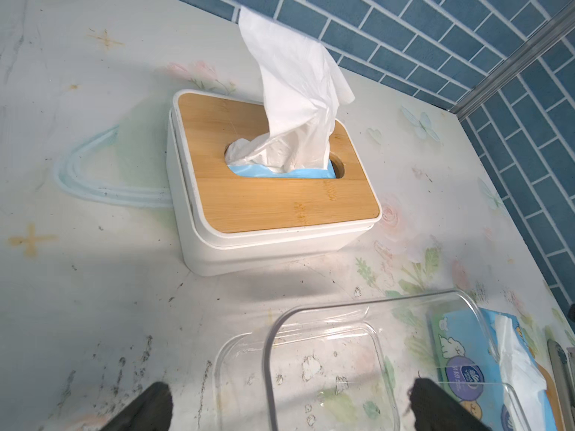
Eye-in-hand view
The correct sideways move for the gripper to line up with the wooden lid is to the left.
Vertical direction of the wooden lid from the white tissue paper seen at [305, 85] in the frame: down
